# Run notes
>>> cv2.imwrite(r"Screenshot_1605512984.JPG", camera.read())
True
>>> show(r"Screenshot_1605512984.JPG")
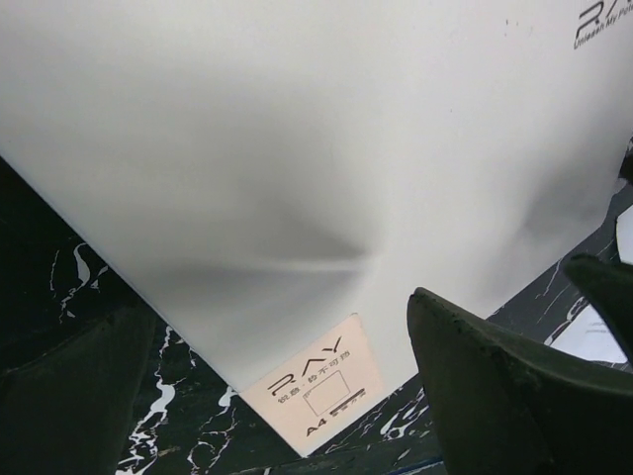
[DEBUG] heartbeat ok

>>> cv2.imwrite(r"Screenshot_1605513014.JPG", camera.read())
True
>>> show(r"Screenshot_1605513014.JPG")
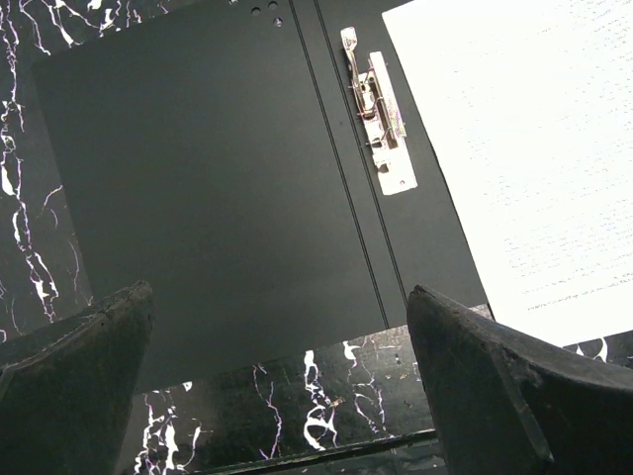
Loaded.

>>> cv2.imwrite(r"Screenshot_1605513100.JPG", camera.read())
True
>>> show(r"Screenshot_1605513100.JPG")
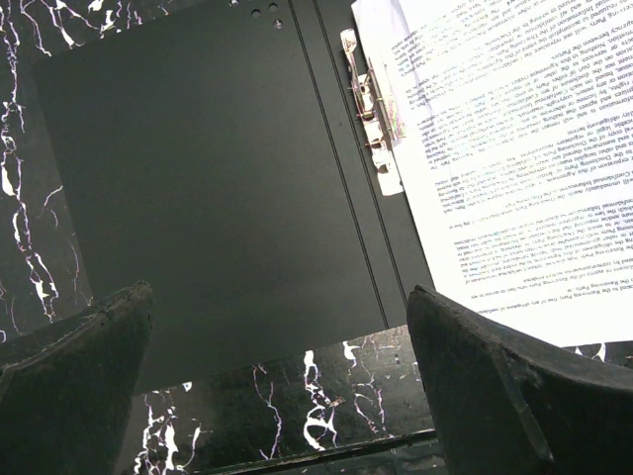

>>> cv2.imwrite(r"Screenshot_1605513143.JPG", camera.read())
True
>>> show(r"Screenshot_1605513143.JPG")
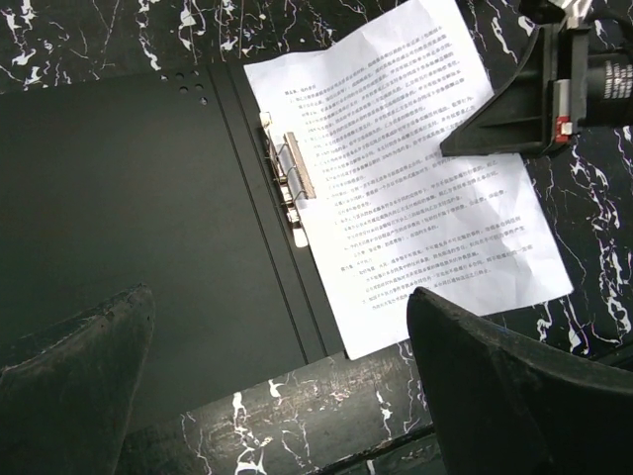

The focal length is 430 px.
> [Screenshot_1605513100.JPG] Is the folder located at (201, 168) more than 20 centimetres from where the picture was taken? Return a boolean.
true
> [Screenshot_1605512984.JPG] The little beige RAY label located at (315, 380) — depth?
Looks like 19.6 centimetres.
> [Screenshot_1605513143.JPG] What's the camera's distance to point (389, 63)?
It's roughly 40.6 centimetres from the lens.
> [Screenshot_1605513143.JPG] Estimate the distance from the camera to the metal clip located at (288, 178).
The depth is 40.7 centimetres.
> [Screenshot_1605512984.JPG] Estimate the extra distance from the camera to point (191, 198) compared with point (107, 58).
Roughly 2.6 centimetres.
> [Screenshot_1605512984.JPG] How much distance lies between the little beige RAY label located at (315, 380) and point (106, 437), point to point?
Straight line: 10.6 centimetres.
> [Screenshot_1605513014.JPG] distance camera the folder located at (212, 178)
The camera is 35.2 centimetres from the folder located at (212, 178).
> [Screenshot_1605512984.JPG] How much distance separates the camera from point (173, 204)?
11.2 centimetres.
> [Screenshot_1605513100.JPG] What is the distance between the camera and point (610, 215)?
I'd estimate 30.8 centimetres.
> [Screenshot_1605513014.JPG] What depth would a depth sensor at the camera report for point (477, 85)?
Somewhere near 34.5 centimetres.
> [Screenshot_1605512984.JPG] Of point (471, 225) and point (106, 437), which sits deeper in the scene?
Point (471, 225) sits farther back.
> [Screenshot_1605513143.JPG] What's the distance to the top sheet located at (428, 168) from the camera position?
Approximately 40.2 centimetres.
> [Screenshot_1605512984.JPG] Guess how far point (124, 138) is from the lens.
Around 9.7 centimetres.
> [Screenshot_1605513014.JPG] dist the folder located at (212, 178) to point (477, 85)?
Approximately 22.4 centimetres.
